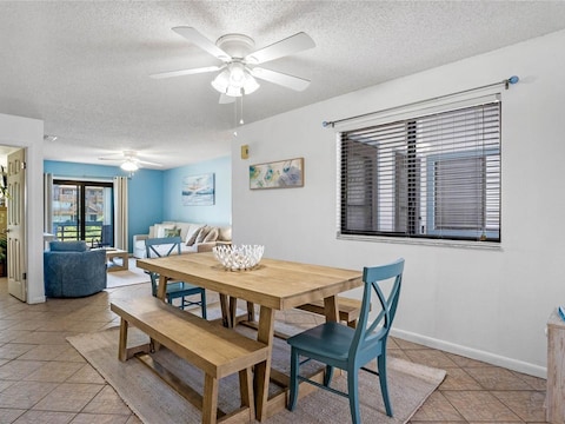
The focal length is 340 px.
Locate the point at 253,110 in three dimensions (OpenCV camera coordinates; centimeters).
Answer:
(-34, -116, 388)

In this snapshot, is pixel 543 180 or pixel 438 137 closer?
pixel 543 180

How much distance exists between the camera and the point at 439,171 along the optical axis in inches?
115

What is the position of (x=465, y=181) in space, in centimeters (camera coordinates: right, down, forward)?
(141, -23, 280)

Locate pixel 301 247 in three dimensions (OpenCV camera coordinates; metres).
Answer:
(0.20, 0.40, 3.82)

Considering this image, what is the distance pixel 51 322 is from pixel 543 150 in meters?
4.38

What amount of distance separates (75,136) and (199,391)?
441 centimetres

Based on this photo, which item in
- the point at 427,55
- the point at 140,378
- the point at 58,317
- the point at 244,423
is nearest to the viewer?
the point at 244,423

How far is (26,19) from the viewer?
6.33ft

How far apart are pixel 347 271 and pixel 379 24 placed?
1552 millimetres

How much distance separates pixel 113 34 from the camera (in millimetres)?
2146

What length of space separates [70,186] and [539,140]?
8.55 meters

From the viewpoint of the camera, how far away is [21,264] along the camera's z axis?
12.9ft

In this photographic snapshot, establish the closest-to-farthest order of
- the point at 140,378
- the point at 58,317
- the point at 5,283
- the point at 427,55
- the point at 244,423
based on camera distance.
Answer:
1. the point at 244,423
2. the point at 140,378
3. the point at 427,55
4. the point at 58,317
5. the point at 5,283

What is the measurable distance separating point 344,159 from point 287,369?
205cm

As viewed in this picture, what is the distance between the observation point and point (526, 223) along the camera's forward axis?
8.18 ft

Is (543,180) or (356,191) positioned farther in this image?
(356,191)

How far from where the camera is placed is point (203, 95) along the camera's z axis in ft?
11.0

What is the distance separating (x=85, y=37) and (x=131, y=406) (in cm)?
232

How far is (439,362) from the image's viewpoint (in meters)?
2.63

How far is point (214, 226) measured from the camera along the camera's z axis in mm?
7075

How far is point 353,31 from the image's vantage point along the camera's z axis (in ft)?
7.31

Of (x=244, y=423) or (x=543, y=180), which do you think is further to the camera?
(x=543, y=180)
